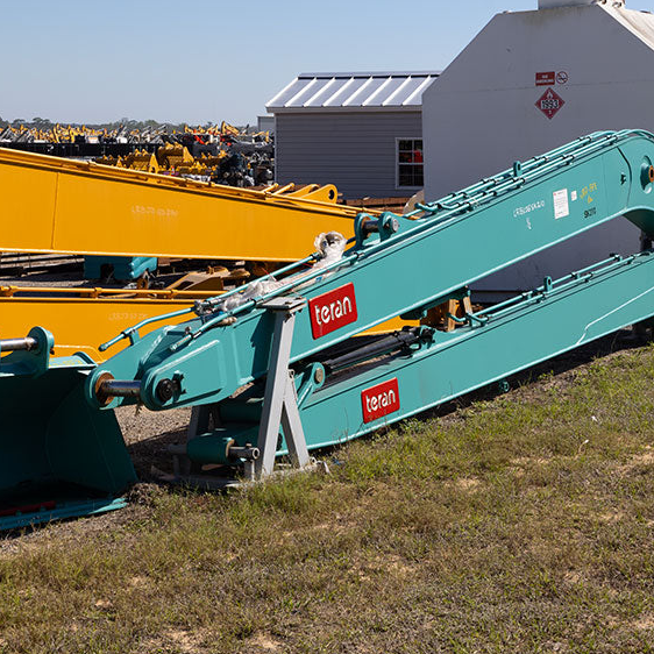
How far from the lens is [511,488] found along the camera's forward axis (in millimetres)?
6459

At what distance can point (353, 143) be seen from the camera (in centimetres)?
2489

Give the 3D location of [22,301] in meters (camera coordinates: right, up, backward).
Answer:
(-2.27, 0.19, -8.44)

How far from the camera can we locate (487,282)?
12.8m

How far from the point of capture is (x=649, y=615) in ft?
15.4

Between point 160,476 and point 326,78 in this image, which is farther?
point 326,78

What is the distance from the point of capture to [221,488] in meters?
6.54

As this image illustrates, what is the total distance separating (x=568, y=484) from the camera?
6.49 meters

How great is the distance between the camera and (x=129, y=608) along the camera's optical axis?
488 cm

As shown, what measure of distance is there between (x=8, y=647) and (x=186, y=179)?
18.5 ft

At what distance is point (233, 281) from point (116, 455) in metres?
5.68

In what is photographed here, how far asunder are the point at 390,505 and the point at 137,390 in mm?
1497

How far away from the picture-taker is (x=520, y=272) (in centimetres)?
1259

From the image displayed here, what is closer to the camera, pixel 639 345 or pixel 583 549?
pixel 583 549

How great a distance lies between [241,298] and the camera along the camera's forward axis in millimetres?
6758

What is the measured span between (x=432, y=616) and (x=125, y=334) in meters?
2.55

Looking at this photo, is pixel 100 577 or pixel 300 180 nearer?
pixel 100 577

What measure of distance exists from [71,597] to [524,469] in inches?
118

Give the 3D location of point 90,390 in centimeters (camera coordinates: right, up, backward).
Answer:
(-129, -34, -618)

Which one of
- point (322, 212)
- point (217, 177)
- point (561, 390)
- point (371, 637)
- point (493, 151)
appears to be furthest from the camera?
point (217, 177)

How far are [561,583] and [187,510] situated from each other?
7.13 feet

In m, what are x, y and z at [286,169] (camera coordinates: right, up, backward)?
(-0.91, 3.58, -25.77)

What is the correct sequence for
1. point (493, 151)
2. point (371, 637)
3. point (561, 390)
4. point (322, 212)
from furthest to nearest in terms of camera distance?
point (493, 151), point (322, 212), point (561, 390), point (371, 637)
